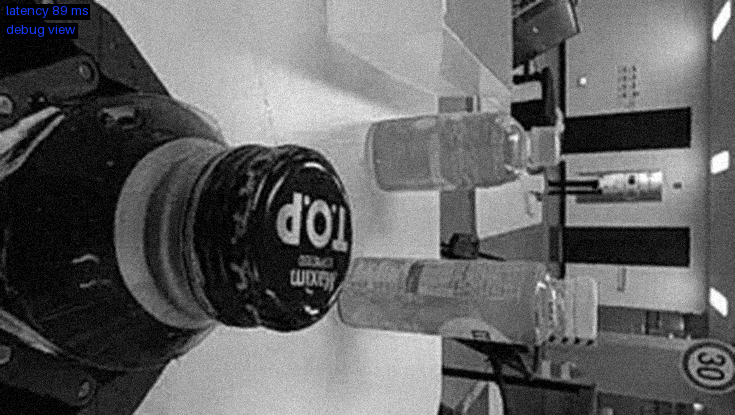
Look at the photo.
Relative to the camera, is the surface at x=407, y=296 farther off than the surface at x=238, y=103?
Yes.
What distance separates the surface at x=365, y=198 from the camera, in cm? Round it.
Somewhere near 41 cm.
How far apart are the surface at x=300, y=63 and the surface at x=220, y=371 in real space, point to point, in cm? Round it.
~20 cm
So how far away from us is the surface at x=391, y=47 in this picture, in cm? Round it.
It's roughly 37 cm from the lens.
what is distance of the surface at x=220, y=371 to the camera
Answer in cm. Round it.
It's 25 cm away.
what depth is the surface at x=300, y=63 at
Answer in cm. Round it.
It's roughly 33 cm from the lens.
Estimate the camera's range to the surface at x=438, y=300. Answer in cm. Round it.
Around 32 cm.
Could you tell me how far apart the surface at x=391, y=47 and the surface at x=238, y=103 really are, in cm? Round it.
Approximately 15 cm.
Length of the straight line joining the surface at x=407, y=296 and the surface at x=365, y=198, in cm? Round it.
approx 11 cm
